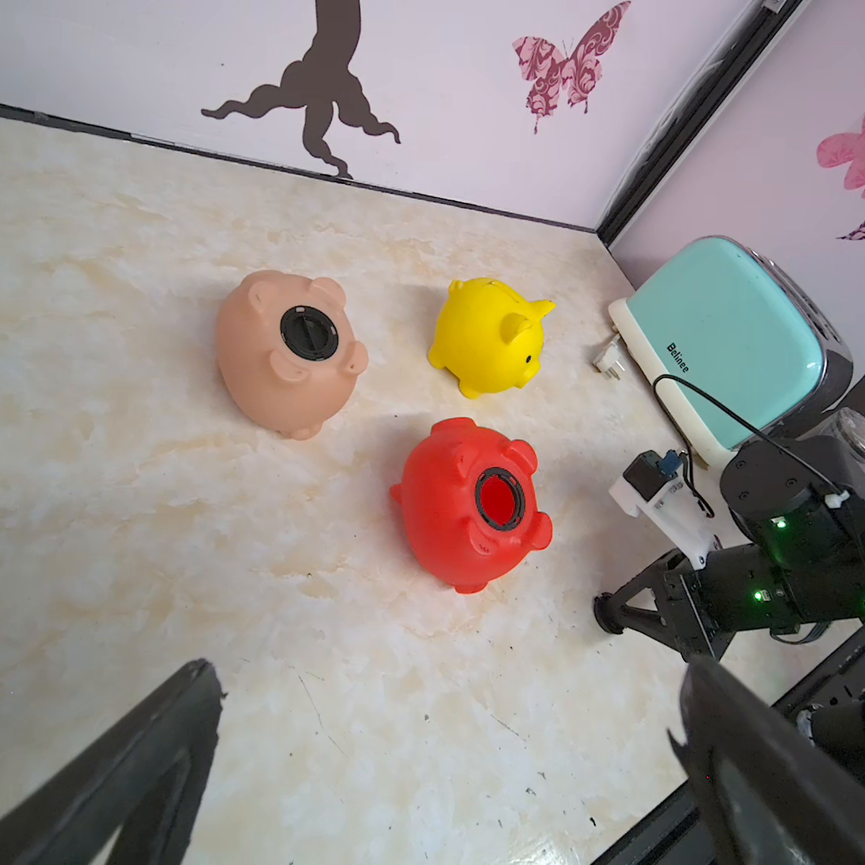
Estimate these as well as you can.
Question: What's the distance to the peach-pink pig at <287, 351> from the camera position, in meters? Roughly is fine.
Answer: 0.34 meters

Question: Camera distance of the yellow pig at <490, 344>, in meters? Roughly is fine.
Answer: 0.47 meters

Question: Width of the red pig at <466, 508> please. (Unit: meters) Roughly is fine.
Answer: 0.11 meters

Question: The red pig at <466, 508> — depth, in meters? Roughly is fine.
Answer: 0.33 meters

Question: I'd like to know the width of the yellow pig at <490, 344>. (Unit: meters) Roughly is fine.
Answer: 0.11 meters

